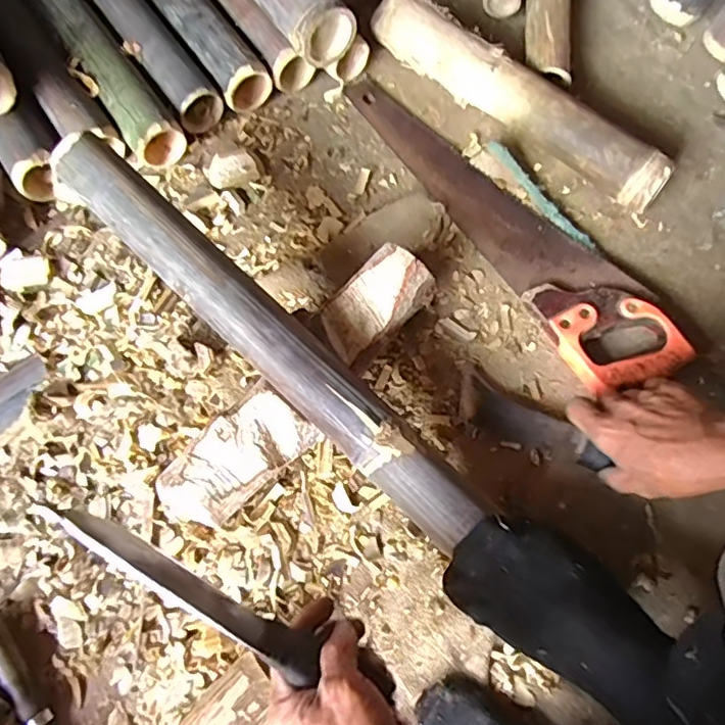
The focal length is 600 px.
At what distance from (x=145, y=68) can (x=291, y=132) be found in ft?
0.61

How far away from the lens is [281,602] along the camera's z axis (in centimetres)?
54.7

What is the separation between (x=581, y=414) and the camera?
0.55m

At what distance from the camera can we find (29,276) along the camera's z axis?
65.9cm

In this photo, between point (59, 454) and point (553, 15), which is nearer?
point (59, 454)

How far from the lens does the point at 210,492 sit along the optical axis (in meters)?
0.54

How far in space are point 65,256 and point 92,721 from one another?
1.549ft

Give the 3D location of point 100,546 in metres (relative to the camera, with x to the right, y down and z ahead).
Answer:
(-0.174, 0.123, 0.398)

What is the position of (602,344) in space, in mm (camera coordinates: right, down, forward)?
(257, -19, 640)

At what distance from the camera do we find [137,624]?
1.782ft

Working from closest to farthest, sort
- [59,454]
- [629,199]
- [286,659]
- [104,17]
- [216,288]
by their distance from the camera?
[286,659]
[216,288]
[59,454]
[629,199]
[104,17]

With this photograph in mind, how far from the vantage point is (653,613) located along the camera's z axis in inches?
21.60

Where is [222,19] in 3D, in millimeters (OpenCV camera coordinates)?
(-172, -419, 731)

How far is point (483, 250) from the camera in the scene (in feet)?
2.21

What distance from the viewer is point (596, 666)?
16.58 inches

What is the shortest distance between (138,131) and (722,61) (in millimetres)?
715

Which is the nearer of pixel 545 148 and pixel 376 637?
pixel 376 637

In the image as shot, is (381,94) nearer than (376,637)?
No

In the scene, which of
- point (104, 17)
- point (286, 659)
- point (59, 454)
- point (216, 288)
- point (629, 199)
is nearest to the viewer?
point (286, 659)

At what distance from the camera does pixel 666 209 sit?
0.70m

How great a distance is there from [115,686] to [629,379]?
556 millimetres

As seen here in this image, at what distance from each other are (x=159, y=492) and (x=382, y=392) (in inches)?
9.29

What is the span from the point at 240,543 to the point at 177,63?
547 mm
